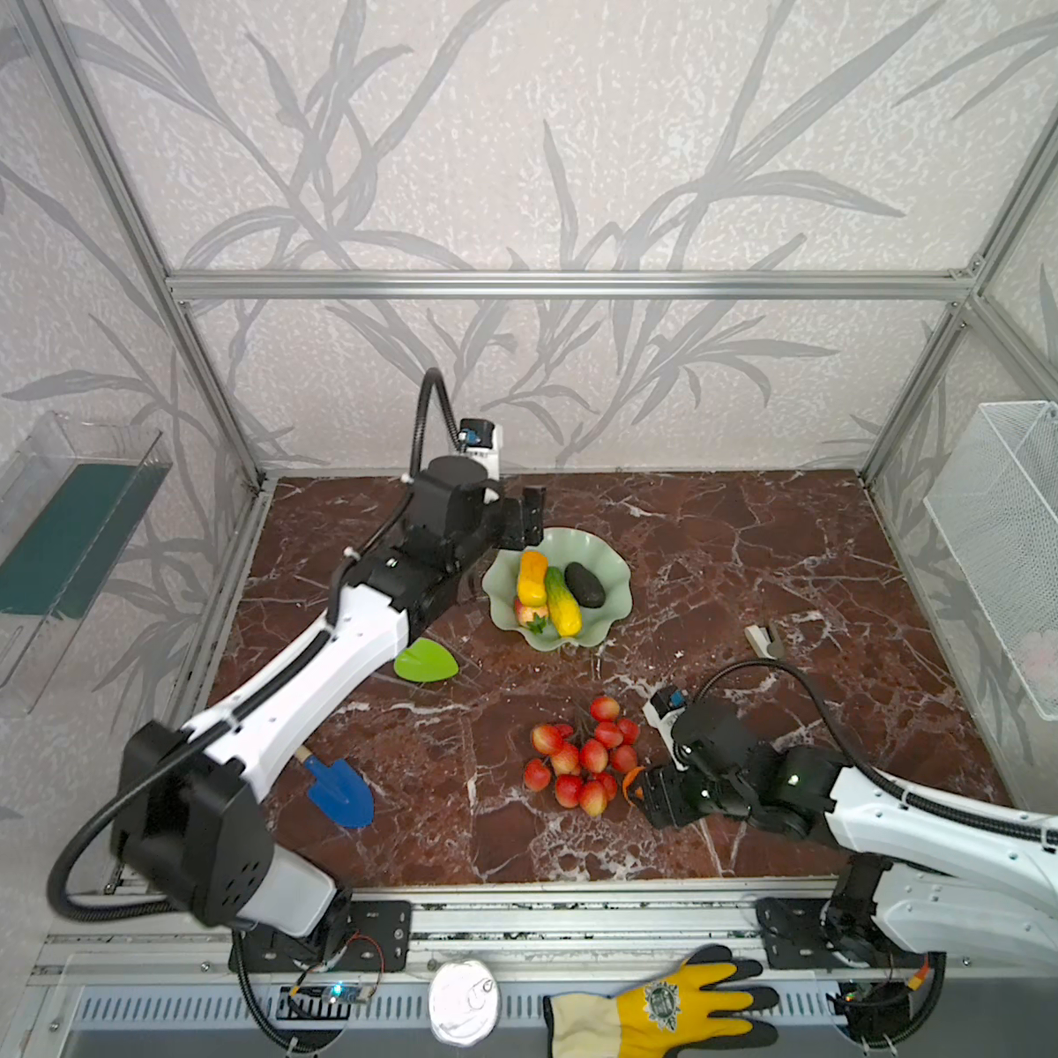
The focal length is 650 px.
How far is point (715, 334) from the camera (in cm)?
106.6
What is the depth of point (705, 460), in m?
1.271
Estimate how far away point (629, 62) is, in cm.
77.2
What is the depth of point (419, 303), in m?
1.011
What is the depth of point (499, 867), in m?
0.806
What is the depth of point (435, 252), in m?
0.945
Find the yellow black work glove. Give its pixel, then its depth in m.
(695, 1009), 0.693 m
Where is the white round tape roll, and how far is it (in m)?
(464, 994), 0.672 m
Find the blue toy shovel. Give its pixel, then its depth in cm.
(338, 786), 86.0 cm
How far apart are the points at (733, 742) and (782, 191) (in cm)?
73.4
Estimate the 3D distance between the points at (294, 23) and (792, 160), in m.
0.630
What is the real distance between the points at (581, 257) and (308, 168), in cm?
38.9
